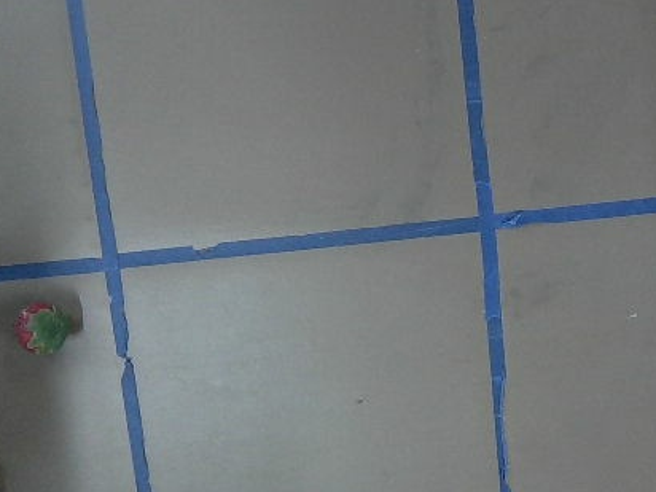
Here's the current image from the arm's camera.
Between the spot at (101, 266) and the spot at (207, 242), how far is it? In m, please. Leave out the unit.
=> 0.072
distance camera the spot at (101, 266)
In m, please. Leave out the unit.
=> 0.496
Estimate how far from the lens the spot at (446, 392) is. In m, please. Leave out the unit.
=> 0.479
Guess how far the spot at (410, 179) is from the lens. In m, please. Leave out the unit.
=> 0.470
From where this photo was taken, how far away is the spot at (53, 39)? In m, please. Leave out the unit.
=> 0.486
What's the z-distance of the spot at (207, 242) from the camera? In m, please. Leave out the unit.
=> 0.487
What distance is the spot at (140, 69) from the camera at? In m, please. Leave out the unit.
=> 0.482
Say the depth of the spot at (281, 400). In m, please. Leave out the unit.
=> 0.492
